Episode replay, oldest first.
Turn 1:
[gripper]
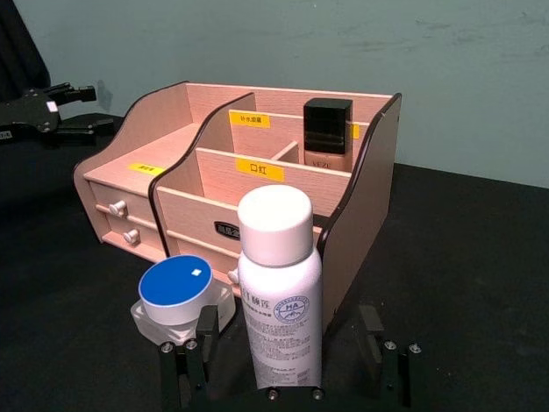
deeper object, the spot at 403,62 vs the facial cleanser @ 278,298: The spot at 403,62.
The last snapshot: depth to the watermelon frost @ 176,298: 0.236 metres.
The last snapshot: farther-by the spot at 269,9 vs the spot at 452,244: 0.169 metres.
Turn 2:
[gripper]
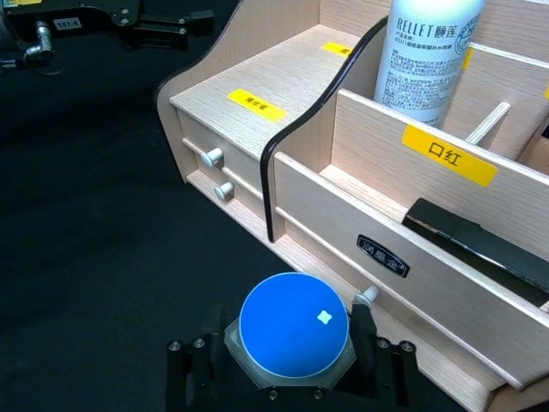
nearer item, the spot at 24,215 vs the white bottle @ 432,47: The white bottle @ 432,47.
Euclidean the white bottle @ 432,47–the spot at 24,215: 0.338 metres.
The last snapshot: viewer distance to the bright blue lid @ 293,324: 0.168 metres.
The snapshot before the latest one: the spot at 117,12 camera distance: 0.683 metres.
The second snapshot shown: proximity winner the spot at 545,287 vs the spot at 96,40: The spot at 545,287.
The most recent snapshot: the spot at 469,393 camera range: 0.187 metres.
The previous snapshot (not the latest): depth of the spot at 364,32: 0.458 metres.
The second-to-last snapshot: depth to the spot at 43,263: 0.368 metres.
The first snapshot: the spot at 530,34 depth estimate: 0.372 metres.
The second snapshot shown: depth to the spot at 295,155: 0.216 metres.
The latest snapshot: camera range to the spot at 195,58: 0.481 metres.
